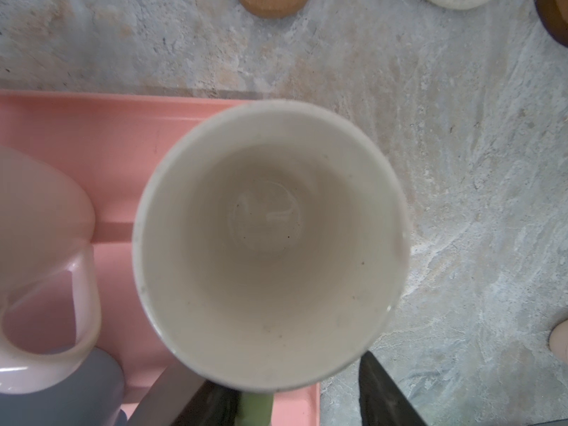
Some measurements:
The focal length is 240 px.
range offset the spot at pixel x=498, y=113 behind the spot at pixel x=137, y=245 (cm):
12.5
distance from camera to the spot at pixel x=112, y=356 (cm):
17.5
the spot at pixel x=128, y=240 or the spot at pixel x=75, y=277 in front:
spot at pixel x=75, y=277
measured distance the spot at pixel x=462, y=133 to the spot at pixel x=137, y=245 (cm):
22.9
